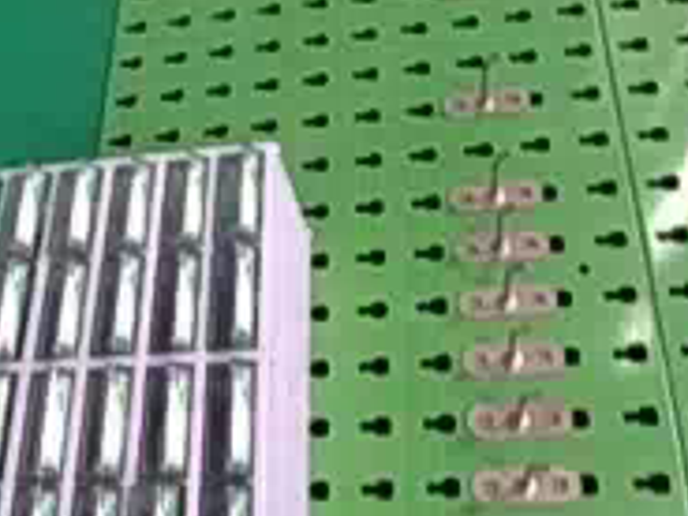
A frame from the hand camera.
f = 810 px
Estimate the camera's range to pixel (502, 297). 67.6 centimetres
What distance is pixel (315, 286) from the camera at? 70.3 centimetres
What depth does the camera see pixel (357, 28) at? 82.4 centimetres
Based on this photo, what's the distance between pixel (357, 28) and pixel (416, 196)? 20.9 centimetres
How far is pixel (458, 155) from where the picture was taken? 74.1 centimetres
